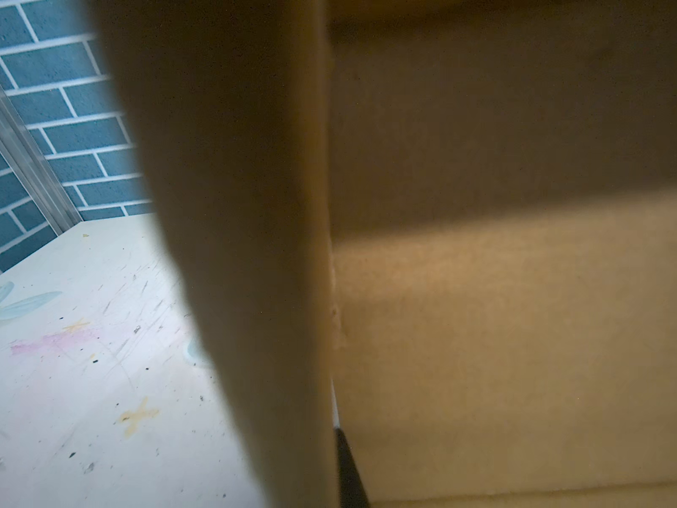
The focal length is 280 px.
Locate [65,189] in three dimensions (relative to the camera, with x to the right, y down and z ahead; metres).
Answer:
(-0.467, -0.103, 0.467)

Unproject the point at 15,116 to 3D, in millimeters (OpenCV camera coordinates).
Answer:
(-477, -190, 406)

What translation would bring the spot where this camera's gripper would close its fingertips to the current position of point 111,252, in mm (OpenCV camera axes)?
(-288, -60, 262)

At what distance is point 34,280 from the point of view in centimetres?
31.3

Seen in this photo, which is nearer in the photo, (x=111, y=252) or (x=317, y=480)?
(x=317, y=480)

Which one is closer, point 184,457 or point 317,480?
point 317,480

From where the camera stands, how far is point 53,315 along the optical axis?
0.831 feet

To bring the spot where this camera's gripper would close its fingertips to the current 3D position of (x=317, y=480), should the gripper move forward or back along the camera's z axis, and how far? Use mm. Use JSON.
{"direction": "back", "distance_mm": 22}

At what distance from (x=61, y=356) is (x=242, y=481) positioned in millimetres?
196

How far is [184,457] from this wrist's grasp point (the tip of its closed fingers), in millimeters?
103

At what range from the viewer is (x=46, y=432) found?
157 mm

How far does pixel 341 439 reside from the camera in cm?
8.3

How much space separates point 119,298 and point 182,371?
138mm

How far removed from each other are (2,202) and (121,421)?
1.524 ft

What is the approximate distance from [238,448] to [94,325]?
0.632 feet

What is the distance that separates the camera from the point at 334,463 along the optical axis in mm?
72

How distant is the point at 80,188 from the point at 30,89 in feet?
0.440

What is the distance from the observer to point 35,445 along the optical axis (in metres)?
0.151

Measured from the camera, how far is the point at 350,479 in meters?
0.067

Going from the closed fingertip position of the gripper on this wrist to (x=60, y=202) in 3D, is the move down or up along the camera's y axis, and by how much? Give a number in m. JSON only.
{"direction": "up", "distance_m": 0.141}

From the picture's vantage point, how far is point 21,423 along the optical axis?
0.164m

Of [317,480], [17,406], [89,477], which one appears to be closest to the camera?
[317,480]

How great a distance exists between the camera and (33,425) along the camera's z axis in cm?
16.2

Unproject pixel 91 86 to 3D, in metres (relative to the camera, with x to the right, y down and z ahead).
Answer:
(-0.350, -0.221, 0.399)

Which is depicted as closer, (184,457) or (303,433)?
(303,433)

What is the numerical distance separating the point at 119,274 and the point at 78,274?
5.7 centimetres

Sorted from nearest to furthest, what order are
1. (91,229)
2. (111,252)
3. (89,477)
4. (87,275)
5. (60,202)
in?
(89,477) → (87,275) → (111,252) → (91,229) → (60,202)
